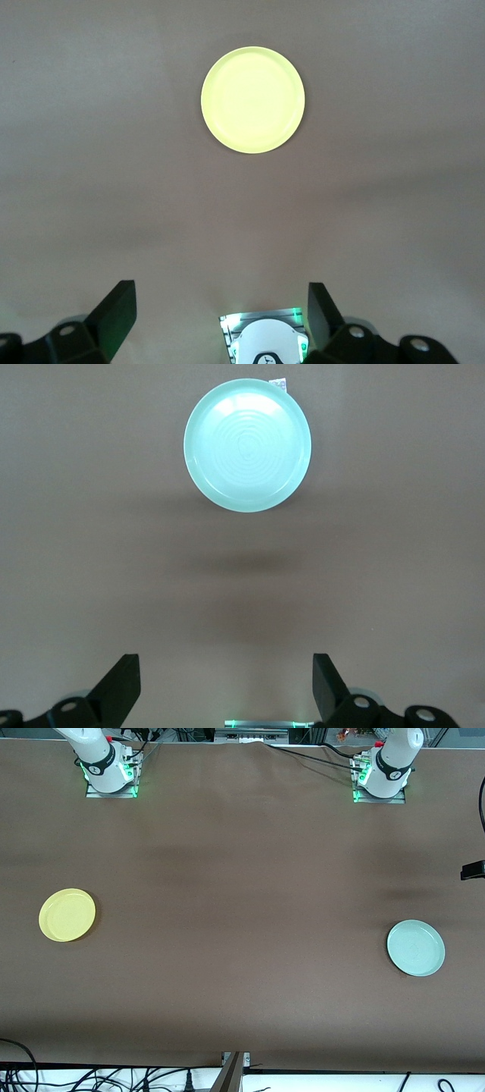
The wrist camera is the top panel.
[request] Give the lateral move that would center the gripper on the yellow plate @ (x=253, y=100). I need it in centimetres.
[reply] Right 3.1 centimetres
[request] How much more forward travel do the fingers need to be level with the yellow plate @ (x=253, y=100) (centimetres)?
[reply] 39.2 centimetres
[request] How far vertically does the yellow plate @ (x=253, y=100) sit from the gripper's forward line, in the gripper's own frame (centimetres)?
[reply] Up 16.7 centimetres
